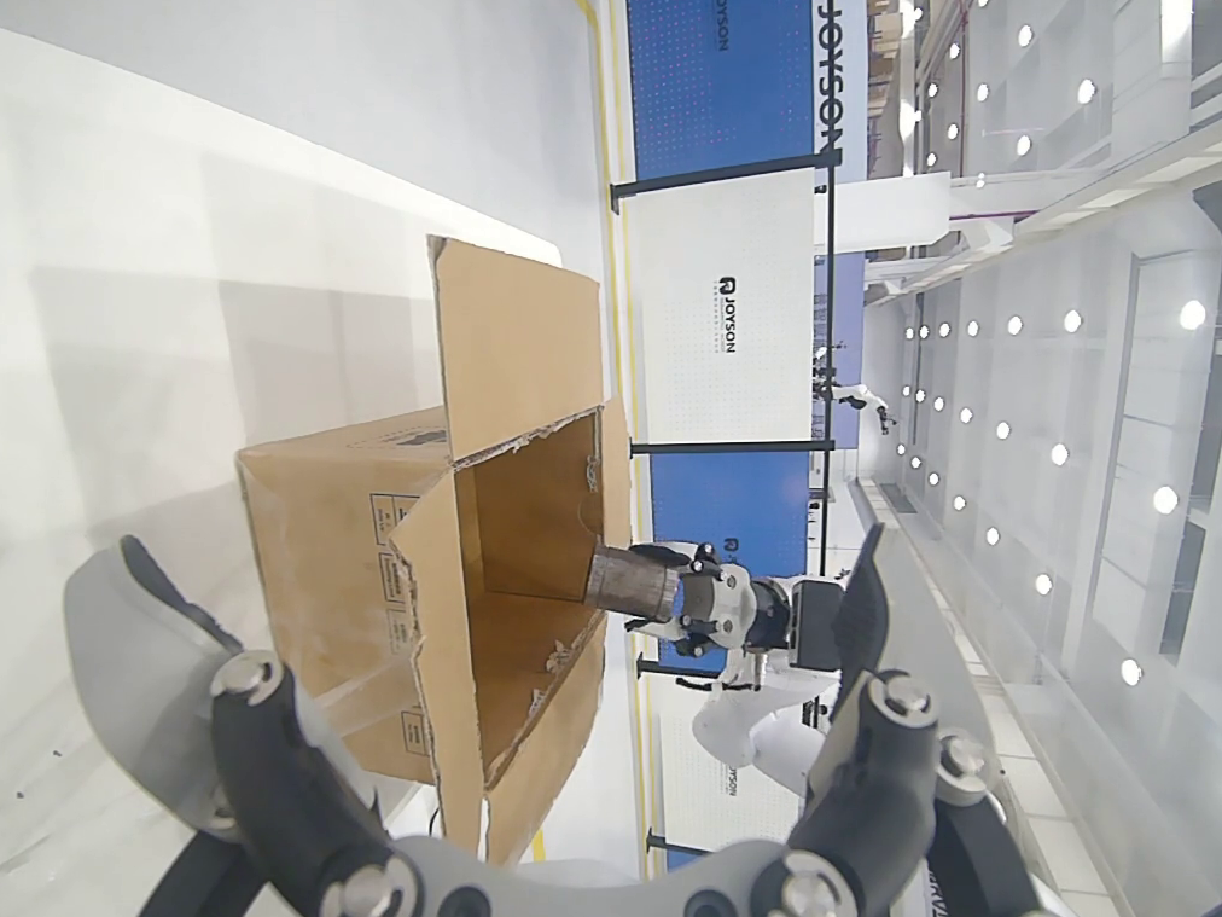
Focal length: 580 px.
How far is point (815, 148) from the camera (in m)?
2.782
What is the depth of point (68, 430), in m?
0.275
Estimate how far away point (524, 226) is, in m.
2.186
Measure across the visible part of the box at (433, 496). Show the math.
Physical size: about 35.4 cm
Opposite edges: (382, 773), (479, 249)
Size in pixels = sqrt((479 - 382)^2 + (773 - 249)^2) = 533 px
